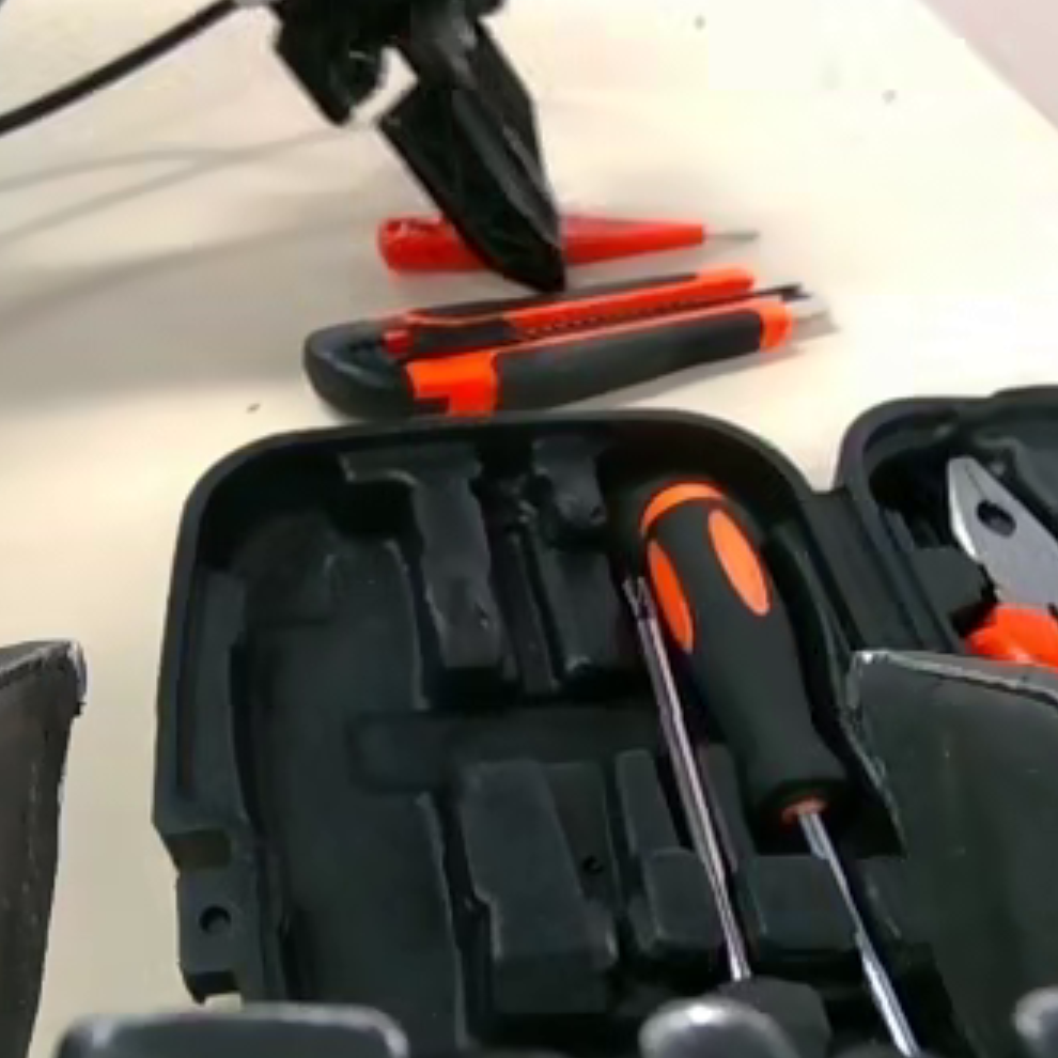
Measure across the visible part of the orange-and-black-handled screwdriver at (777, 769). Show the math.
True span ≈ 1.8 cm
Edges: (741, 783), (831, 751)
Span in the image = √((831 − 741)² + (783 − 751)²) = 96 px
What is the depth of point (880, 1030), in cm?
21.3
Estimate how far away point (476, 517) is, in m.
0.28
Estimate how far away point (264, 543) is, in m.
0.28
